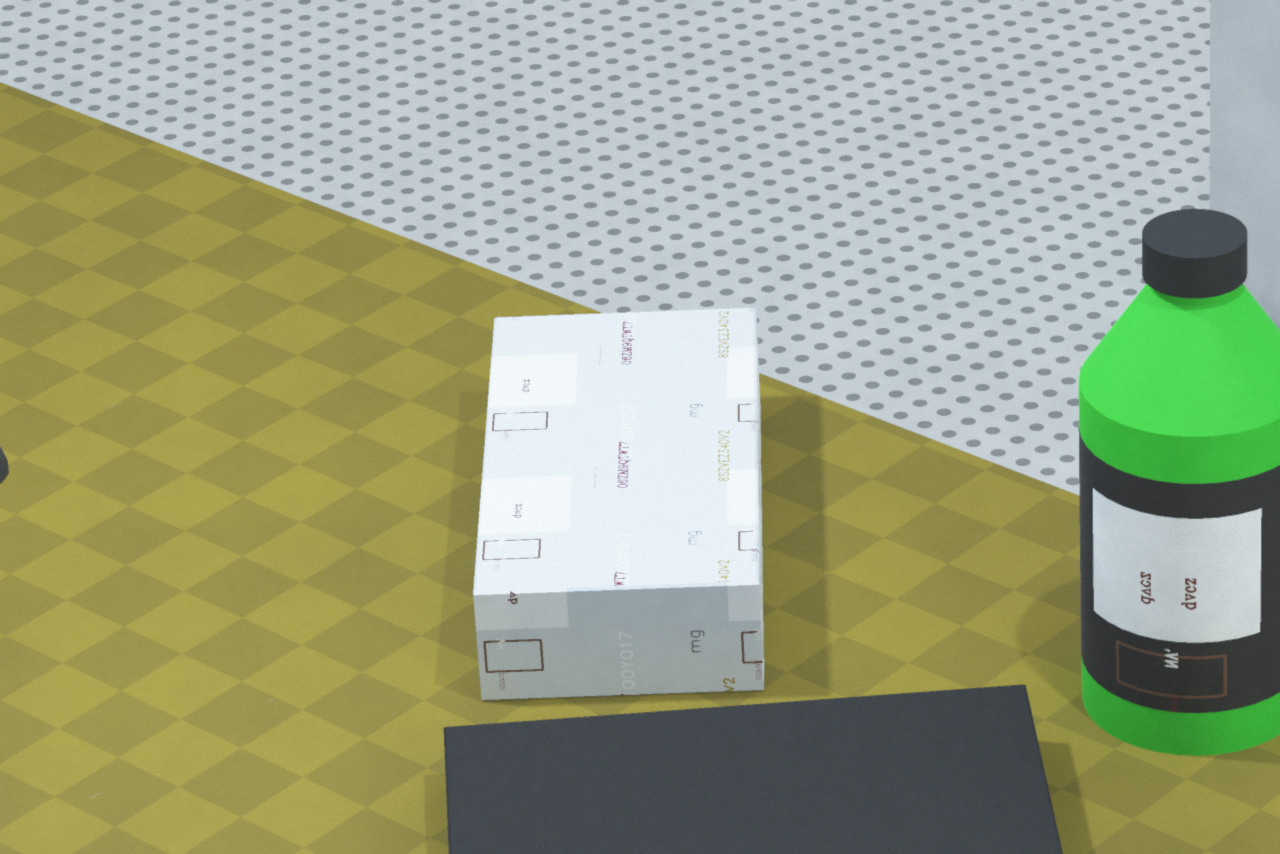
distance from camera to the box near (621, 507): 1.60 meters
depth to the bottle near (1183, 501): 1.49 meters
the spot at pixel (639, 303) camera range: 3.52 meters
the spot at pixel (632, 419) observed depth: 1.65 meters
